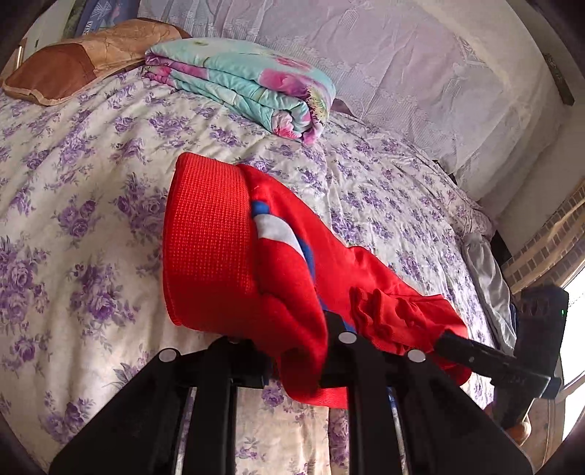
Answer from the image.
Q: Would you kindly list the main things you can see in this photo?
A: I can see a red garment with blue and white stripes, a floral bedsheet, a folded teal and pink blanket, a brown cushion, pale hanging fabric and black gripper parts.
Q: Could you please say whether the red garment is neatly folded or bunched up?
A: The red garment is loosely bunched up rather than neatly folded.
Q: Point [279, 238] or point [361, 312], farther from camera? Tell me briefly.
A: Point [361, 312] is farther.
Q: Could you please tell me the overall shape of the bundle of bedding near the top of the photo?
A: Roughly rectangular, with rounded edges
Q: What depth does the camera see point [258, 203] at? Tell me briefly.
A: Somewhere near 9.9 centimeters.
